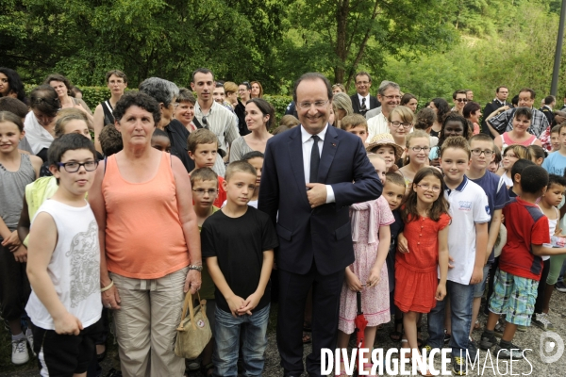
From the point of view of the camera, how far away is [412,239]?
12.0ft

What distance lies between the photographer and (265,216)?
312 cm

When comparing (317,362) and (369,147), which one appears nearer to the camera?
(317,362)

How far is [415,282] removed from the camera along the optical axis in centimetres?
367

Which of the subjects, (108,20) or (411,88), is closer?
(108,20)

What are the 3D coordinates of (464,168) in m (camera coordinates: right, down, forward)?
(1.51, -0.17, 3.61)

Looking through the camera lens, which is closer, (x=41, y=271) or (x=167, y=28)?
(x=41, y=271)

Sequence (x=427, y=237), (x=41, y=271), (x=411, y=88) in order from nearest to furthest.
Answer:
1. (x=41, y=271)
2. (x=427, y=237)
3. (x=411, y=88)

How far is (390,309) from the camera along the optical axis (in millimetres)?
3773

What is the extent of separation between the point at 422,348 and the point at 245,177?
2.34 metres

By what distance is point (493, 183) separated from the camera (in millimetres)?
3877

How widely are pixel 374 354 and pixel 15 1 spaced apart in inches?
698

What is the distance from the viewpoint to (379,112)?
627 centimetres

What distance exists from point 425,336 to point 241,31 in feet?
46.1

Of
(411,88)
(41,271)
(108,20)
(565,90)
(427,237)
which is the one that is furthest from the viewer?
(411,88)

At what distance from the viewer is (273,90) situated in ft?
60.6

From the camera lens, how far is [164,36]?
15.0 metres

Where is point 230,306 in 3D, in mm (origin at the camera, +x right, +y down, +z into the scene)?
(-362, 819, 3010)

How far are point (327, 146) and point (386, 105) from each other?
3280 mm

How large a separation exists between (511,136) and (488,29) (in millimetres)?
34485

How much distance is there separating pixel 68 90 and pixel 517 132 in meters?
6.52

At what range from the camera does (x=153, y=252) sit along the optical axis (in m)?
2.73

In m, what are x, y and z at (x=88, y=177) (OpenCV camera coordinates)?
(-1.13, -0.06, 2.53)
